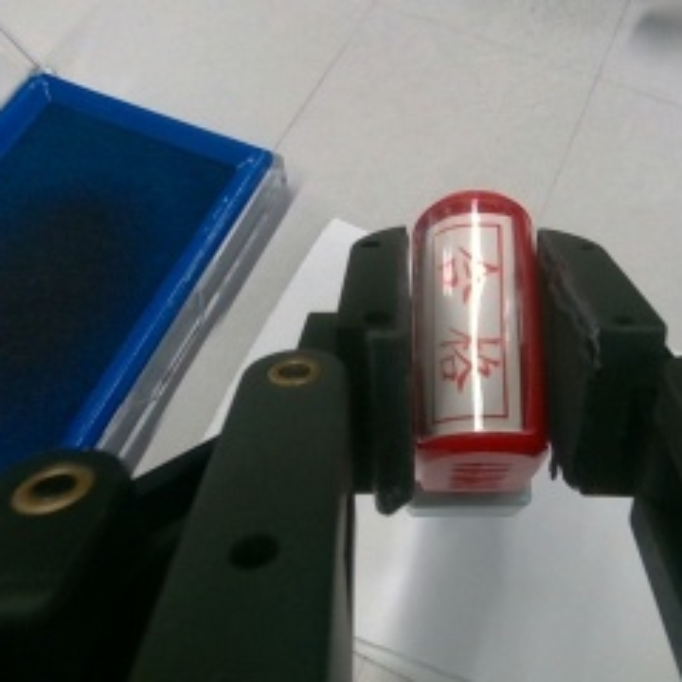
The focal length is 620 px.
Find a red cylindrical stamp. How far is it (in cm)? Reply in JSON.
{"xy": [475, 336], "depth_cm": 10.2}
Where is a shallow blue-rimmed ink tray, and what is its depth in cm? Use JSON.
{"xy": [21, 314], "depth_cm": 16.3}
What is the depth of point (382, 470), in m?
0.089
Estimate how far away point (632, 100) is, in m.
0.229
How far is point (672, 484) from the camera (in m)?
0.077
